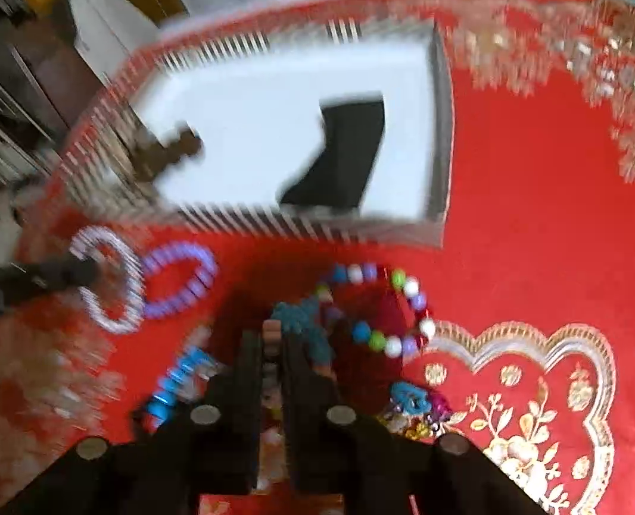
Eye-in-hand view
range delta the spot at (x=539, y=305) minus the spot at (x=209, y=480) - 12cm
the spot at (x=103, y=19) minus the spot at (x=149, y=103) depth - 30cm
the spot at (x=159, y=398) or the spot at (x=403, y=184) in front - the spot at (x=159, y=398)
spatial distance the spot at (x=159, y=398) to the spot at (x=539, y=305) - 24cm
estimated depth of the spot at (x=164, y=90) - 39cm
